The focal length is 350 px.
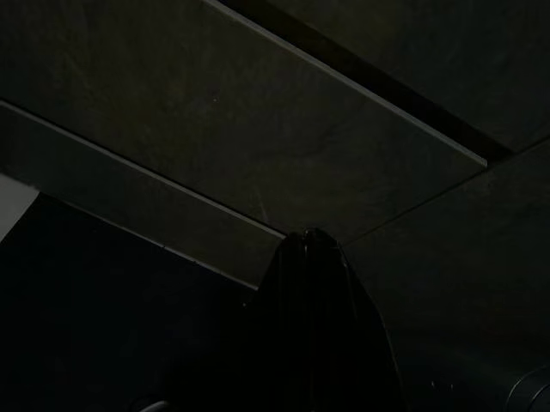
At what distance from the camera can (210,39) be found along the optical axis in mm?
241

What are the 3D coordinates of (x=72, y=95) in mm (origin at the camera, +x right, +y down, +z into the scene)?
(-207, -104, 346)

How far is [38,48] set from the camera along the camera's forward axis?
0.305 m

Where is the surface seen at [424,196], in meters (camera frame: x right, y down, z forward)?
(0.130, -0.003, 0.311)

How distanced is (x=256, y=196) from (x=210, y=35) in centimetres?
19.5

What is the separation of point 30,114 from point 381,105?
0.399 metres

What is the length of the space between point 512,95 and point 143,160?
36.3cm

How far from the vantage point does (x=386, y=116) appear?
251 mm

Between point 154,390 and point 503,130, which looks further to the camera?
point 154,390

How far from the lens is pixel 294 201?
0.382 m

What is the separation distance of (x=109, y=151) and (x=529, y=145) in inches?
16.46

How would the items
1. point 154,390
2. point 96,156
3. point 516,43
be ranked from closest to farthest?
point 516,43 < point 96,156 < point 154,390

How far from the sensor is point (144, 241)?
0.674 metres

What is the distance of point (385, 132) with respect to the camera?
263mm

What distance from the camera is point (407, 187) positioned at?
308 millimetres

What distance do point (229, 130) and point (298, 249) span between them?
0.804 feet

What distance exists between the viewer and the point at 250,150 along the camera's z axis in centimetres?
33.1

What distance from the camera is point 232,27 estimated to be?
0.751 feet

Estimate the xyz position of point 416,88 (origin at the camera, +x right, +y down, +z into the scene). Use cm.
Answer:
(8.9, -7.2, 22.5)

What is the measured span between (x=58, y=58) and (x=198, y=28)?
0.515 ft

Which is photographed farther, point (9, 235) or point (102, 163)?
point (9, 235)

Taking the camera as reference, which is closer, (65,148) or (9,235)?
(65,148)

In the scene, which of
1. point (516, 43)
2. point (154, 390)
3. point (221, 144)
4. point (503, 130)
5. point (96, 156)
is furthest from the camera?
point (154, 390)
